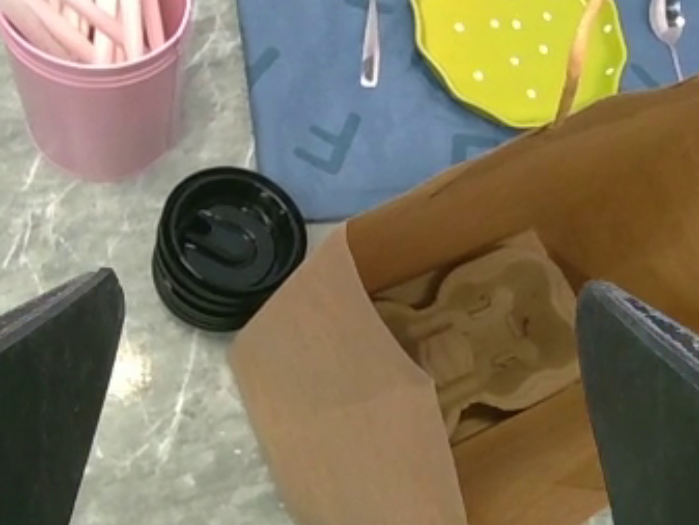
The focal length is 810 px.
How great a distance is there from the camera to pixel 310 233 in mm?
591

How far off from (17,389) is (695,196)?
1.350 feet

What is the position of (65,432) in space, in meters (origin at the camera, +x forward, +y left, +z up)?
(0.128, 0.043, -0.026)

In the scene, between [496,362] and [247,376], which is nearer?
[247,376]

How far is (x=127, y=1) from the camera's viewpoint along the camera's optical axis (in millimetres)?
472

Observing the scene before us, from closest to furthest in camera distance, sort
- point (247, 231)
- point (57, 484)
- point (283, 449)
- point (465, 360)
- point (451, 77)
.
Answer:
point (57, 484) → point (283, 449) → point (247, 231) → point (465, 360) → point (451, 77)

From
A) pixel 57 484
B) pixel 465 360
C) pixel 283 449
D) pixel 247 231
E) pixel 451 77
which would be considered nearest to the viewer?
pixel 57 484

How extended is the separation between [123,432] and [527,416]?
25.8 centimetres

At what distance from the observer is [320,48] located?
63.0 cm

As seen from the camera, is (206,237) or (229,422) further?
(229,422)

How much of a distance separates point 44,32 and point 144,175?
0.140 m

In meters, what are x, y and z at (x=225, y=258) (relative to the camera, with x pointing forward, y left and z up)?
(0.502, 0.076, 0.003)

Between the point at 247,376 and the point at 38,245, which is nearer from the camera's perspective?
the point at 247,376

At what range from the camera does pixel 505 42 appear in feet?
2.205

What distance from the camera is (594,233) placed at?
53.3 centimetres

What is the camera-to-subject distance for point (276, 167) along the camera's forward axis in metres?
0.592

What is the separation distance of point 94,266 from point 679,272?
1.222 ft

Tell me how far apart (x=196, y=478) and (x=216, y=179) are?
190mm

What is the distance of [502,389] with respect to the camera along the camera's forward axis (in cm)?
56.7

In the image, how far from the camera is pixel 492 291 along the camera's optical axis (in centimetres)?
58.1

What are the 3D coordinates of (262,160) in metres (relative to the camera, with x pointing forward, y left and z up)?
(0.591, 0.063, 0.075)

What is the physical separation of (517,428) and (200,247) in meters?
0.221

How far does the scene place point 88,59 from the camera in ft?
1.618
